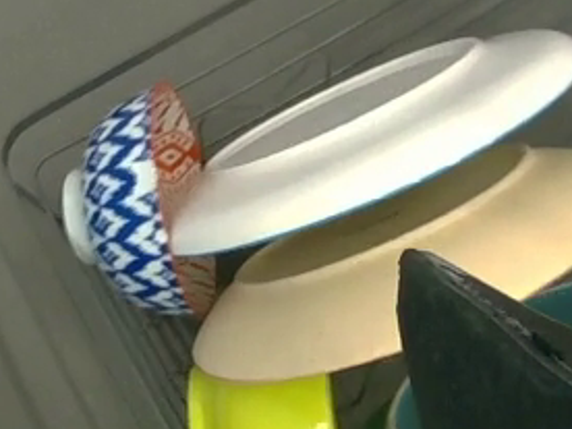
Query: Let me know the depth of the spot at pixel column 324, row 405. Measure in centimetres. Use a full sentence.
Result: The estimated depth of the spot at pixel column 324, row 405 from the camera is 31.3 cm.
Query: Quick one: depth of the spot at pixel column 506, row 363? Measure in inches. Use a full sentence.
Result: The spot at pixel column 506, row 363 sits 4.2 in from the camera.
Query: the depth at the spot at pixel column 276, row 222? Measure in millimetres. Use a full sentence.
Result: Looking through the camera, the spot at pixel column 276, row 222 is about 304 mm away.
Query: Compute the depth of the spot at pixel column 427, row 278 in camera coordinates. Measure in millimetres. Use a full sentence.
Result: Seen from the camera, the spot at pixel column 427, row 278 lies at a depth of 137 mm.
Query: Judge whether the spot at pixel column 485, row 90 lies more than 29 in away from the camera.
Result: no
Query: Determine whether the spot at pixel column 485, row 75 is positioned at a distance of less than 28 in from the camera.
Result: yes
